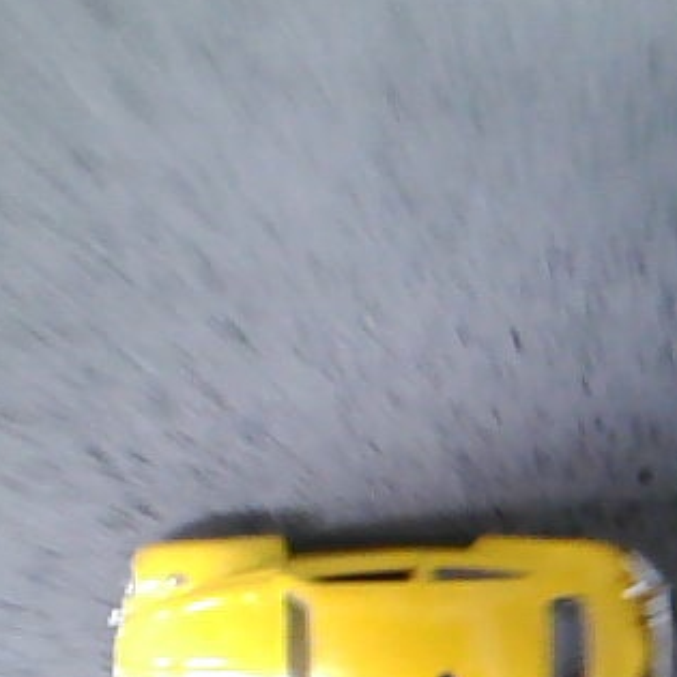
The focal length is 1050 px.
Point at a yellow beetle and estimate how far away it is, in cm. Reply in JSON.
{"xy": [265, 658], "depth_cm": 19.5}
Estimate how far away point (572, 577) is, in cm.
20.1
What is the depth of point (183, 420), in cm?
23.0
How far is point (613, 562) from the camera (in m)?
0.207
